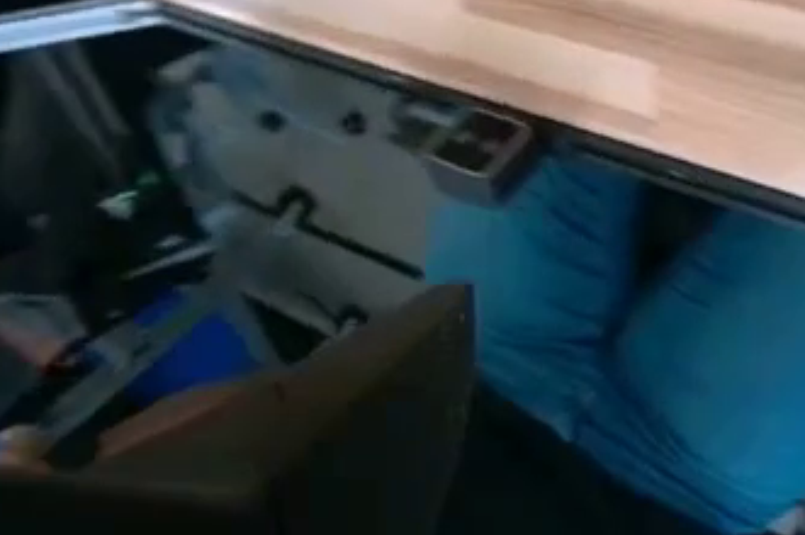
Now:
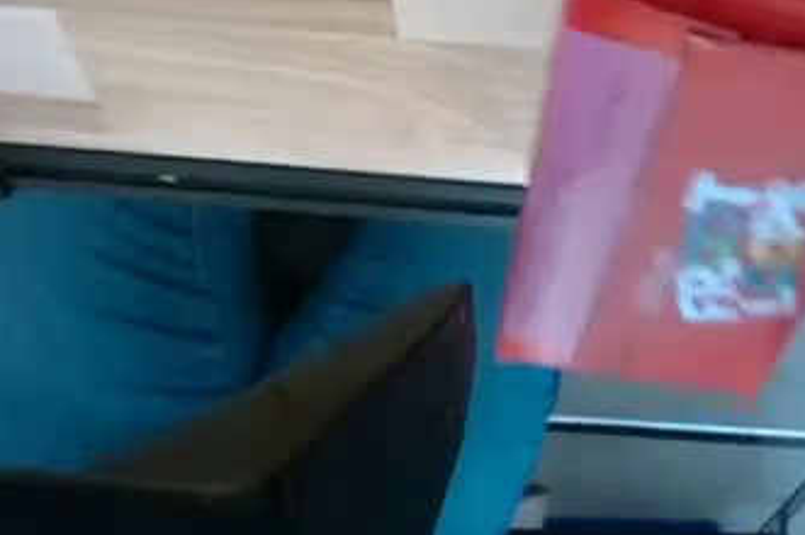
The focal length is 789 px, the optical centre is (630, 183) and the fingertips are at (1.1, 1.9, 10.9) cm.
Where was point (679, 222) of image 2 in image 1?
out of view
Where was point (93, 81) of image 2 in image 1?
[659, 107]
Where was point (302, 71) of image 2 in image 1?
[794, 127]
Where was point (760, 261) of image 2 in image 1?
out of view
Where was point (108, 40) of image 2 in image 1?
[679, 86]
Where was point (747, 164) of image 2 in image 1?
out of view
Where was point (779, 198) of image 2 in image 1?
out of view
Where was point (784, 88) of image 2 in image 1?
out of view
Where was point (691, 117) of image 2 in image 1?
out of view
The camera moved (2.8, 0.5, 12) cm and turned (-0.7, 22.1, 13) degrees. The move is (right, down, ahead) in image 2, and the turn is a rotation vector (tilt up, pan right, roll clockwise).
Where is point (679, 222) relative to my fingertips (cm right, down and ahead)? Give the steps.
Same point in image 1: out of view, so can't triangulate
Depth ≈ 10.3 cm
Right of the camera = (x - centre x) * depth / focal length = (679 - 630) * 10.3 / 789 = 0.6 cm
Down from the camera = (y - centre y) * depth / focal length = (222 - 183) * 10.3 / 789 = 0.5 cm
Offset = (right, down, depth) - fingertips = (0.6, 0.5, 10.3) - (1.1, 1.9, 10.9) = (-0.5, -1.4, -0.6) cm
If I closed now, would that point be between the fingertips? maybe
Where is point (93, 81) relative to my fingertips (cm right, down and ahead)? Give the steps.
Same point in image 1: (659, 107)
Lens distortion: small
Without the rotation = (659, 107) rotated by (0.7, -22.1, -13) degrees = (324, 123)
Parallax in x = 324 - 93 = 231 px
Pixels from centre = 324 - 630 = -306 px
Depth = (focal length * move right - pixels from centre * move ahead) / parallax = (789 * 2.8 - (-306) * 12) / 231 = (2209.2 - (-3672)) / 231 = 5881.2 / 231 = 25.5 cm
Right of the camera ≈ -17.6 cm
Down from the camera ≈ -3.4 cm
Offset = (right, down, depth) - fingertips = (-17.6, -3.4, 25.5) - (1.1, 1.9, 10.9) = (-18.7, -5.3, 14.6) cm
If I closed now, would that point be between the fingertips? no
